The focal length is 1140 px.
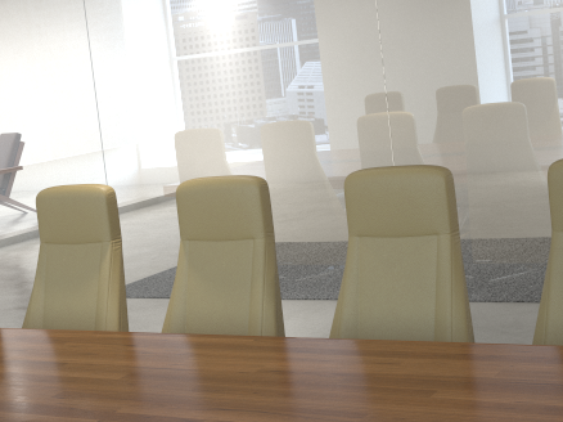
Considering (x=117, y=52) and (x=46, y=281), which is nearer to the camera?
(x=46, y=281)

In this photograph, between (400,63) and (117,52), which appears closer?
(400,63)

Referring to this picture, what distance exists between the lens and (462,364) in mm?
3447

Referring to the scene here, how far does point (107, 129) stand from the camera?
7178mm

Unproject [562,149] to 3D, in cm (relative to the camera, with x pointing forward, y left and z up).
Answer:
(579, -141, 31)

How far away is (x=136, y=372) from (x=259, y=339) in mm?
487

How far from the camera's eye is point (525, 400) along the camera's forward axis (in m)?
3.05

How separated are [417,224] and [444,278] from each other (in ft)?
0.74

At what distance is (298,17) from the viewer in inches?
251

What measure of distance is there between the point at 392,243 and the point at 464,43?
1940mm

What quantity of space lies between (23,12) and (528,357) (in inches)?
193

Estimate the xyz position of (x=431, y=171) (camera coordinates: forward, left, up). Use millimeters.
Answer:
(4247, -552, 147)

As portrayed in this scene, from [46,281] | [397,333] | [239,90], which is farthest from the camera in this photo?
[239,90]

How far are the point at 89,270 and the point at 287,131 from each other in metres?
1.86

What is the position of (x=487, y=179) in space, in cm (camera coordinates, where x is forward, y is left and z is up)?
(600, -107, 17)

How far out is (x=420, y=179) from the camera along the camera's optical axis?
426 centimetres

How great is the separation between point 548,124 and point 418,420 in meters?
3.14

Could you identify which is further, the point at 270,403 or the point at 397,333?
the point at 397,333

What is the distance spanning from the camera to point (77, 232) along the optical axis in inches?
201

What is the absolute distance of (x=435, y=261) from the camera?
426 cm

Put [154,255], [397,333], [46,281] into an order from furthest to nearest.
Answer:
1. [154,255]
2. [46,281]
3. [397,333]

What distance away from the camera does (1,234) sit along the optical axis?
7780 millimetres

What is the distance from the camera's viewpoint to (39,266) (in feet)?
17.2
